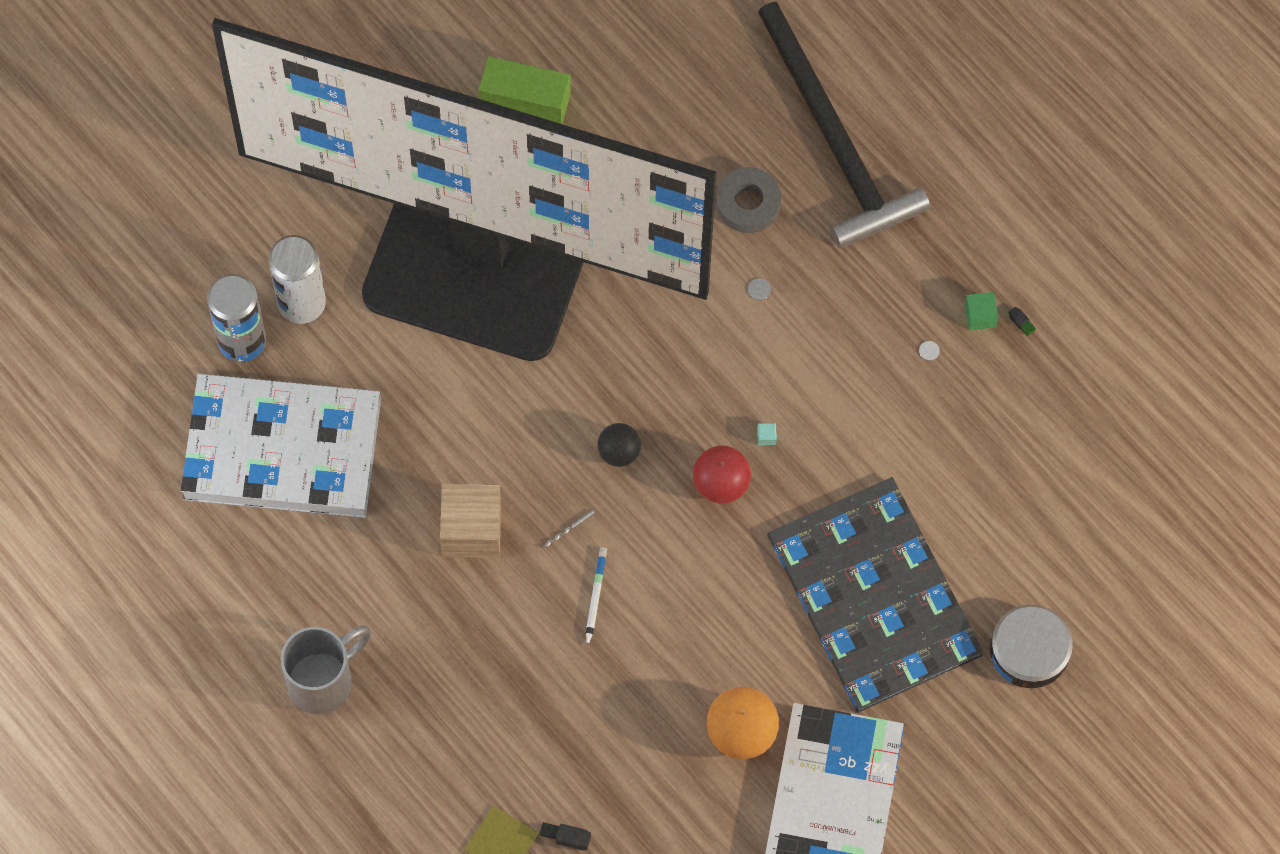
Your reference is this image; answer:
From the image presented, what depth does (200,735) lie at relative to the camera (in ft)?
14.074

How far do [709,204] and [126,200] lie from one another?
761mm

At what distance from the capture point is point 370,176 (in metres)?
4.307

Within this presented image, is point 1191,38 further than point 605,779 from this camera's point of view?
Yes

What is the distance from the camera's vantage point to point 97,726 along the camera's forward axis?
4.292m

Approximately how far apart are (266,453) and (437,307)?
25.3cm

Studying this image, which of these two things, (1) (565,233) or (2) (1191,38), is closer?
(1) (565,233)

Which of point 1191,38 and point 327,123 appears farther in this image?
point 1191,38

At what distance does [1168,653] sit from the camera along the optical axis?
433.0cm

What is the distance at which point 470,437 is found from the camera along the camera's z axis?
4.406m

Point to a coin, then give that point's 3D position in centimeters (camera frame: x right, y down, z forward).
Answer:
(759,289), at (13.1, -15.1, 446.5)

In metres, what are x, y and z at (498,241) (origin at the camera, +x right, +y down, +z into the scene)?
(-0.153, -0.200, 4.389)

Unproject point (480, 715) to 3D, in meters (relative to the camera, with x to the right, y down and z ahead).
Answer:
(-0.169, 0.305, 4.300)

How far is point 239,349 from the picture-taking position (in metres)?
4.391

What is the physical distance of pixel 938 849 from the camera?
13.960 ft

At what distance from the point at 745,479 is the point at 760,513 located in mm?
53

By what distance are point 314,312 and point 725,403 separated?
458mm

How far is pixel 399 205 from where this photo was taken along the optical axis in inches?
176.63
